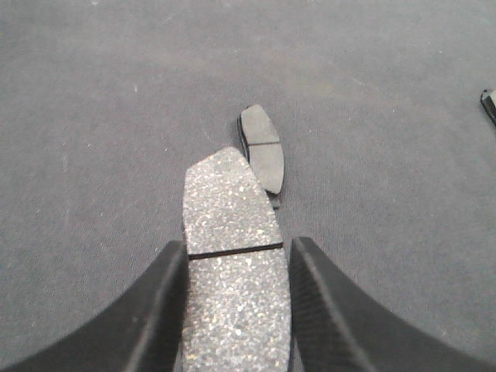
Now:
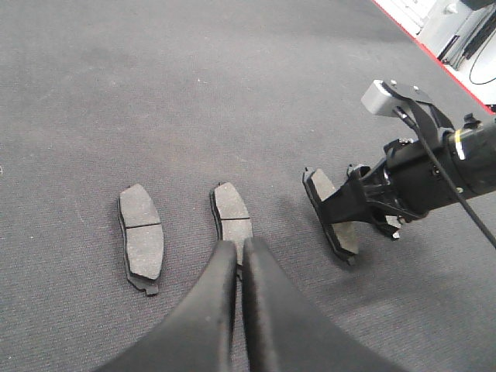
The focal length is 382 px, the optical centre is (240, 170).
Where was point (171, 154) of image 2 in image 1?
[287, 76]
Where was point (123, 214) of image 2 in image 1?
[245, 132]
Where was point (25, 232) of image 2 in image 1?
[160, 145]
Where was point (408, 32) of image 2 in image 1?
out of view
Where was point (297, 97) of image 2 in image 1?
[422, 14]
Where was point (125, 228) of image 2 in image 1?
[247, 145]
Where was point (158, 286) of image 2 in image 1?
[280, 200]
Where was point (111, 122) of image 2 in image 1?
[227, 44]
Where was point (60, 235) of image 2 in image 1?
[190, 149]
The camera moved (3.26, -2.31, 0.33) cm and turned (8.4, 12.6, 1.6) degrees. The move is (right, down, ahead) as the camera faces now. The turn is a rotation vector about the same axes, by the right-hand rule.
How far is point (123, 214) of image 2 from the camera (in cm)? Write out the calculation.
Same point in image 1: (245, 132)
Lens distortion: small
With the camera's turn undone = (245, 132) rotated by (-8.4, -12.6, -1.6) degrees = (160, 189)
Parallax in x = 160 − 123 = 37 px
Pixels from centre = 160 − 240 = -80 px
Depth = (focal length × move right − pixels from centre × move ahead) / parallax = (382 × 3.26 − (-80) × 0.33) / 37 = (1245.32 − (-26.4)) / 37 = 1271.72 / 37 = 34.4 cm
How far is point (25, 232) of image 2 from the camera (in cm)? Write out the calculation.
Same point in image 1: (160, 145)
Lens distortion: small
With the camera's turn undone = (160, 145) rotated by (-8.4, -12.6, -1.6) degrees = (66, 205)
Parallax in x = 66 − 25 = 41 px
Pixels from centre = 66 − 240 = -174 px
Depth = (focal length × move right − pixels from centre × move ahead) / parallax = (382 × 3.26 − (-174) × 0.33) / 41 = (1245.32 − (-57.42)) / 41 = 1302.74 / 41 = 31.8 cm
